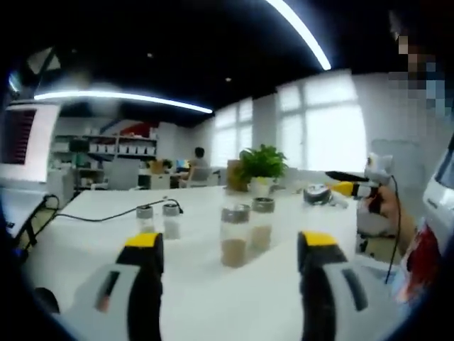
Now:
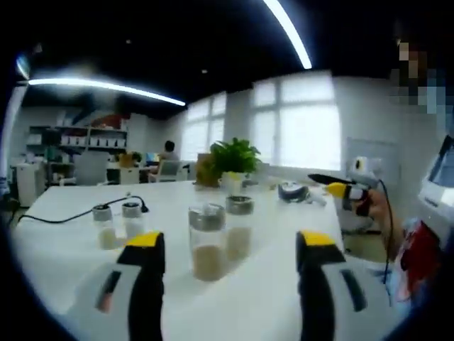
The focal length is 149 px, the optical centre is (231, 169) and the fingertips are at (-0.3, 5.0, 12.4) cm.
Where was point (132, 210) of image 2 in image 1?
[172, 210]
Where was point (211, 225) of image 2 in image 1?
[239, 222]
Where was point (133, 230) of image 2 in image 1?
[171, 227]
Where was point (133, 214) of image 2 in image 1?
[173, 213]
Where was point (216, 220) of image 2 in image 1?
[243, 217]
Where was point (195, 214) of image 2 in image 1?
[228, 210]
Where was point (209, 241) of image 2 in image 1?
[236, 235]
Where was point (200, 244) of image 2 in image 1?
[228, 238]
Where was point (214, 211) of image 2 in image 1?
[242, 208]
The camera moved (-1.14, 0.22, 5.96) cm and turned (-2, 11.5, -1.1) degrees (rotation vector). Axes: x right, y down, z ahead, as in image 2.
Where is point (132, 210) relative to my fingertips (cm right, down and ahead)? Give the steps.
In image 1: (172, 210)
Lens distortion: too large to triangulate
Estimated depth ≈ 25.5 cm
Right of the camera ≈ -21.0 cm
Down from the camera ≈ 8.8 cm
From the fingertips = (right, down, depth) - fingertips = (-21.0, 8.8, 25.5) - (-0.3, 5.0, 12.4) = (-20.7, 3.8, 13.1) cm
Between the fingers? no
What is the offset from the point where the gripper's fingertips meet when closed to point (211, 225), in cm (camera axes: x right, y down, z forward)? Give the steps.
In image 1: (239, 222)
Lens distortion: too large to triangulate
Estimated depth ≈ 19.4 cm
Right of the camera ≈ -2.7 cm
Down from the camera ≈ 7.8 cm
From the fingertips = (right, down, depth) - fingertips = (-2.7, 7.8, 19.4) - (-0.3, 5.0, 12.4) = (-2.4, 2.8, 7.0) cm
Between the fingers? no
